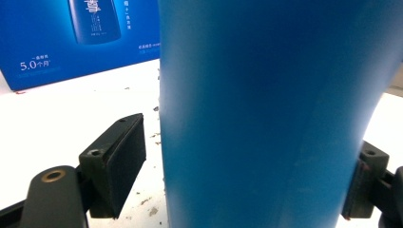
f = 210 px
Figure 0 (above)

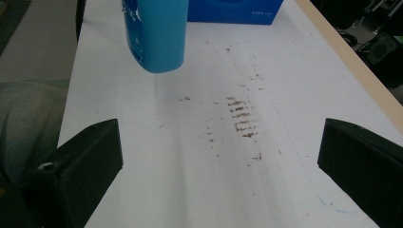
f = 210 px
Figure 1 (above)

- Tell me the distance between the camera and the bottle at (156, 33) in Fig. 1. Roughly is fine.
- 17 cm
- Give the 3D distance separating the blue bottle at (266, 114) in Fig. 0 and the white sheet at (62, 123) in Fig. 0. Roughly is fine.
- 24 cm
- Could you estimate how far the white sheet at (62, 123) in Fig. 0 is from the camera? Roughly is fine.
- 21 cm
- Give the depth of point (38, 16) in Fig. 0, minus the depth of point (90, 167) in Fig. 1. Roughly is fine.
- 19 cm
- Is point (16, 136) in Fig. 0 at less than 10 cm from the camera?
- no
